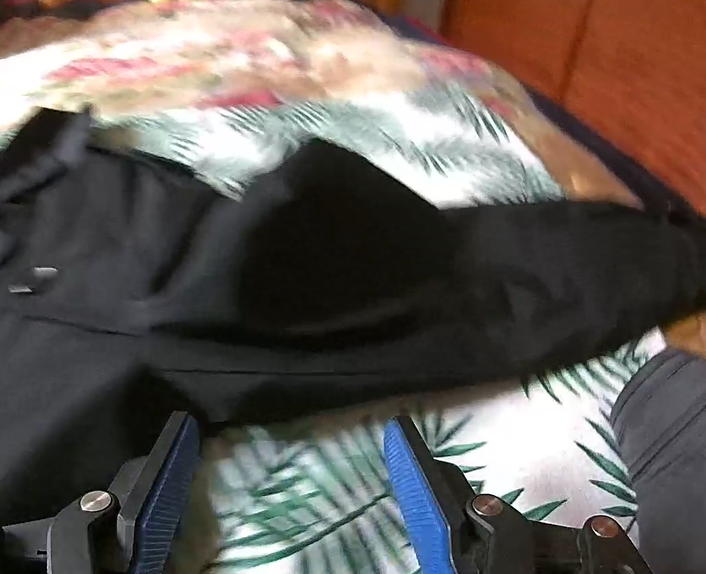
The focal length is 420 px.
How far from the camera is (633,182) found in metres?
0.36

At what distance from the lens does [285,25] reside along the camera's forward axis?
3.193ft

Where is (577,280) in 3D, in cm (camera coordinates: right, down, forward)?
(13.4, -0.6, 22.3)

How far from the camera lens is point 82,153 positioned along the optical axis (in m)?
0.27

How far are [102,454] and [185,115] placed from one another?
1.303 ft

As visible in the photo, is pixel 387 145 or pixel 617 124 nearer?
pixel 387 145

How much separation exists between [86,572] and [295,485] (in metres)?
0.11

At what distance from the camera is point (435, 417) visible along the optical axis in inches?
7.17

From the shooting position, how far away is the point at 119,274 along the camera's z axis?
0.637 feet

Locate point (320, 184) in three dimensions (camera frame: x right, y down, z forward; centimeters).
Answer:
(-1.5, -4.8, 19.3)

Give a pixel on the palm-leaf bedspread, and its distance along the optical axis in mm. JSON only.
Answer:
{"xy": [322, 542], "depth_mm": 135}

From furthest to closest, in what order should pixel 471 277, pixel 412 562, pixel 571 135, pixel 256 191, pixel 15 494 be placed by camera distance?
pixel 571 135 > pixel 471 277 > pixel 256 191 > pixel 412 562 > pixel 15 494

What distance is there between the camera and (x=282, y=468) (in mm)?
156

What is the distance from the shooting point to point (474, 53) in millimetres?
1048

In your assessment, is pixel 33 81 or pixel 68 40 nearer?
pixel 33 81

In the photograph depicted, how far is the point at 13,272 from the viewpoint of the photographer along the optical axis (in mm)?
194

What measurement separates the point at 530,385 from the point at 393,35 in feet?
3.74

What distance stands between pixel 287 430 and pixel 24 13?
1.71m
